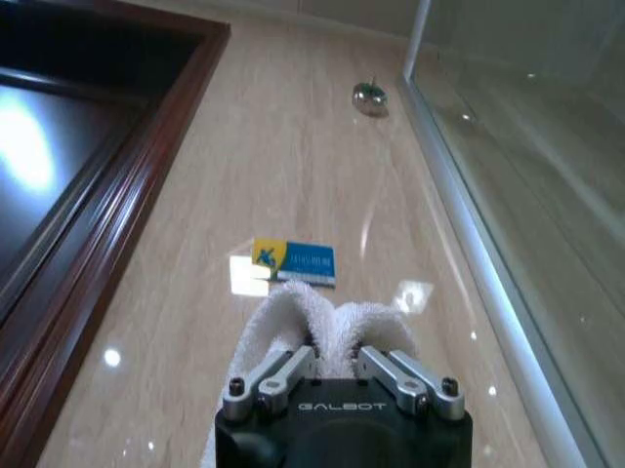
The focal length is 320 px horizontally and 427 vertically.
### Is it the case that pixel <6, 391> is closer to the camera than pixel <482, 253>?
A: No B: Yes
B

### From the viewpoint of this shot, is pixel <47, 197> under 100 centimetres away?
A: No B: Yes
B

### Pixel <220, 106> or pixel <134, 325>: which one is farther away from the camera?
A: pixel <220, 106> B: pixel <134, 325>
A

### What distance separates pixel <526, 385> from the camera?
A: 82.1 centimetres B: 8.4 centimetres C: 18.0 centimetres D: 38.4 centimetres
D

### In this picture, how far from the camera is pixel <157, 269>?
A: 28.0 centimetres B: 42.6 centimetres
B

